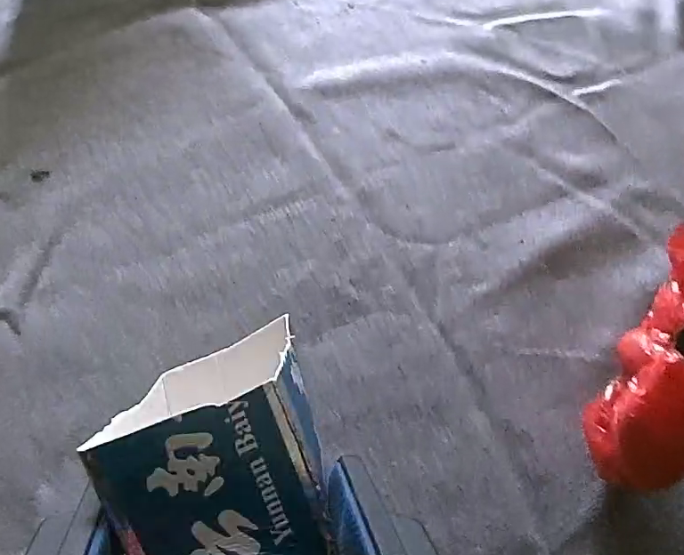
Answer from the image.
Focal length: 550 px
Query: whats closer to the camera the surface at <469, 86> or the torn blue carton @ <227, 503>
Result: It looks like the torn blue carton @ <227, 503> is nearer.
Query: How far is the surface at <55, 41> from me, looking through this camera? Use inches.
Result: Around 11.6 inches.
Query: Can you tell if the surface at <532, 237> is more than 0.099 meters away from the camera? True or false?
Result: True.
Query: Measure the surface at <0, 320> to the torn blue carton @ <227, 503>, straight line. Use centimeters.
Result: They're about 16.0 centimeters apart.
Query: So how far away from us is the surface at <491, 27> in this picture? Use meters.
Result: The surface at <491, 27> sits about 0.307 meters away.
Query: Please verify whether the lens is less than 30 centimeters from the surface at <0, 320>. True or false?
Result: True.
